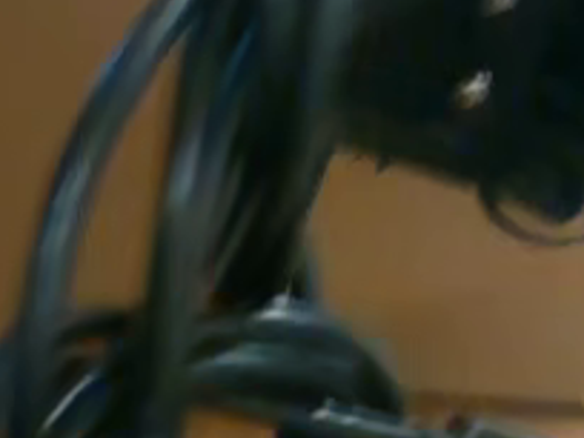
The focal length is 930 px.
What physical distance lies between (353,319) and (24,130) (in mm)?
402

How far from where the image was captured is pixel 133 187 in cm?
98.0

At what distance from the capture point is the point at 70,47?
37.47 inches

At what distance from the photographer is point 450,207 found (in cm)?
96.5

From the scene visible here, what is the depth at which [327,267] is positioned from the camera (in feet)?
3.24

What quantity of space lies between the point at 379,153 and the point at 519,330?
0.81 metres

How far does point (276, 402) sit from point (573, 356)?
2.938 feet

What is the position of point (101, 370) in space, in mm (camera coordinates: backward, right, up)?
(-129, -27, -21)

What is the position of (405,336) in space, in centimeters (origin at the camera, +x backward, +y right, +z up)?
(-100.1, 10.9, -12.0)

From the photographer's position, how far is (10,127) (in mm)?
980

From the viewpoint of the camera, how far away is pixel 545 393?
1.01 meters

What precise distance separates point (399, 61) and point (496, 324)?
0.81 metres

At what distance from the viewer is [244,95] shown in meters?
0.13

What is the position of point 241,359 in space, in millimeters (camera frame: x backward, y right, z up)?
(-144, -8, -21)

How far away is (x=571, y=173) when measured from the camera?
0.728 ft

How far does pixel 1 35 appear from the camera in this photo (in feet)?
3.13
